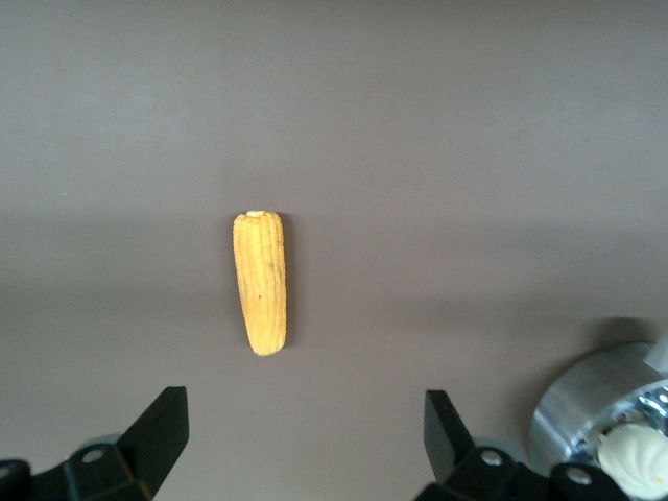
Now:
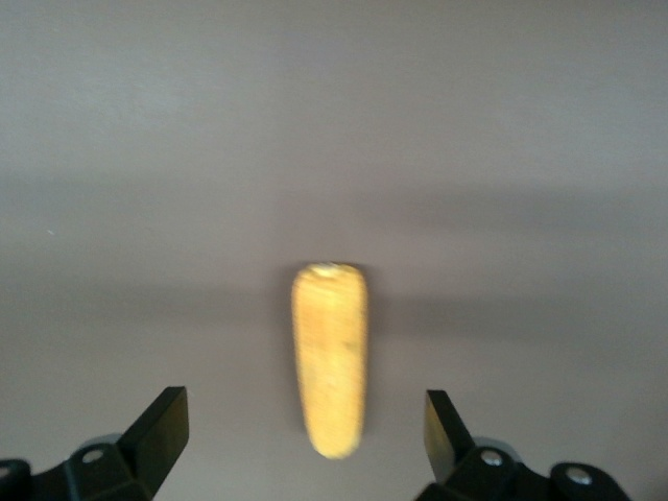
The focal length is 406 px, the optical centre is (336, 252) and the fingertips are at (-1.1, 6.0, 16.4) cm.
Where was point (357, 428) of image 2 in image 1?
[280, 330]
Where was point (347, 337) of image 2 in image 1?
[268, 259]
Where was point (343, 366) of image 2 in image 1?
[267, 281]
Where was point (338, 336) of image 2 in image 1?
[262, 258]
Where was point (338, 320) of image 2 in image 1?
[262, 247]
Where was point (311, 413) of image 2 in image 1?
[248, 319]
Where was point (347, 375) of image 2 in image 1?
[270, 288]
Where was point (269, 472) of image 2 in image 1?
[224, 375]
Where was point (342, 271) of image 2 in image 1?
[265, 213]
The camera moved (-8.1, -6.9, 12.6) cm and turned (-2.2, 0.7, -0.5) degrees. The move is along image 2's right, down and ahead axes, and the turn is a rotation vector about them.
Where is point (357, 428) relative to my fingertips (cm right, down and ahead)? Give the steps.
Match in image 1: (280, 330)
Lens distortion: small
Corrected for the turn = (280, 330) rotated by (2.2, -0.7, 0.5) degrees = (275, 314)
Disparity in y = 314 - 428 = -114 px
Pixels from centre = 314 - 252 = 62 px
Depth = (focal length * move down - pixels from centre * move ahead) / disparity = (406 * (-6.9) - 62 * 12.6) / (-114) = (-2801.4 - 781.2) / (-114) = -3582.6 / (-114) = 31.4 cm
Right of the camera ≈ 1.6 cm
Down from the camera ≈ 13.8 cm
From the fingertips = (right, down, depth) - fingertips = (1.6, 13.8, 31.4) - (-1.1, 6.0, 16.4) = (2.7, 7.8, 15.0) cm
Between the fingers? no
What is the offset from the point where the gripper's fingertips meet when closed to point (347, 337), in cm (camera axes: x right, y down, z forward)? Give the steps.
Match in image 1: (268, 259)
Lens distortion: small
Corrected for the turn = (268, 259) rotated by (2.2, -0.7, 0.5) degrees = (263, 243)
Disparity in y = 243 - 337 = -94 px
Pixels from centre = 243 - 252 = -9 px
Depth = (focal length * move down - pixels from centre * move ahead) / disparity = (406 * (-6.9) - (-9) * 12.6) / (-94) = (-2801.4 - (-113.4)) / (-94) = -2688 / (-94) = 28.6 cm
Right of the camera = (x - centre x) * depth / focal length = (347 - 336) * 28.6 / 406 = 0.8 cm
Down from the camera = (y - centre y) * depth / focal length = (337 - 252) * 28.6 / 406 = 6.0 cm
From the fingertips = (right, down, depth) - fingertips = (0.8, 6.0, 28.6) - (-1.1, 6.0, 16.4) = (1.9, 0.0, 12.2) cm
Between the fingers? no
